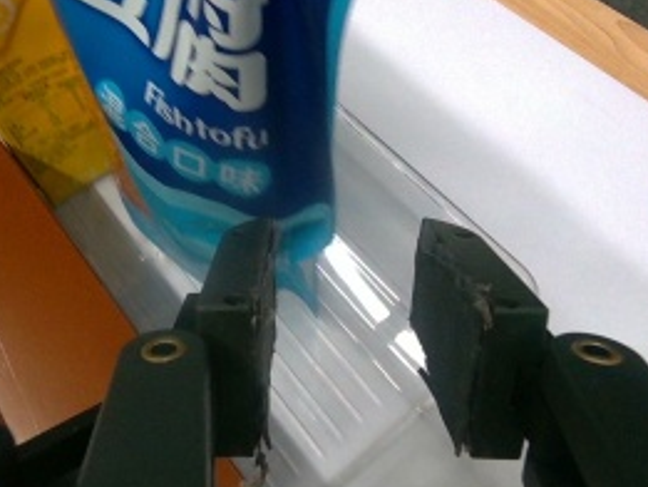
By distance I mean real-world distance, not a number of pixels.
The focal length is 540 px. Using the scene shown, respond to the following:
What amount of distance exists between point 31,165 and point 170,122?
124 millimetres

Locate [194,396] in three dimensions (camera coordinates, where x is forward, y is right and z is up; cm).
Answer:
(6.3, -1.5, -1.8)

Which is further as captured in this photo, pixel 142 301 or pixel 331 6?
pixel 142 301

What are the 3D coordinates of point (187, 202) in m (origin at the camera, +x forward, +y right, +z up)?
(0.161, -0.041, 0.012)

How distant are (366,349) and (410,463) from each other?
4.8 cm

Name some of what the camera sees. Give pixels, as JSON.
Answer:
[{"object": "clear plastic tray", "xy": [388, 354]}]

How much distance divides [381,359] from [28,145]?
0.172 meters

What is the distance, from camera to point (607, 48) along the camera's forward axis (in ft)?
1.153

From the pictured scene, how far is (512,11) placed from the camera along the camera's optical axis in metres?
0.365

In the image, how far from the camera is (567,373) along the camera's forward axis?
0.227 feet

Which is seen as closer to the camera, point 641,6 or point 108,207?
point 108,207

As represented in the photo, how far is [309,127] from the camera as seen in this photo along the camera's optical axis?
128mm

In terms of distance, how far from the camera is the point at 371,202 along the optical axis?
0.876ft

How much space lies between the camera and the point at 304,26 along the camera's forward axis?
0.337 feet

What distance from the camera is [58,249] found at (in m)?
0.179

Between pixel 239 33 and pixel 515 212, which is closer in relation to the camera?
pixel 239 33

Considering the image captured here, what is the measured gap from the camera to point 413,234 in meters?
0.260

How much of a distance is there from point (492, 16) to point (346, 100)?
0.114 metres
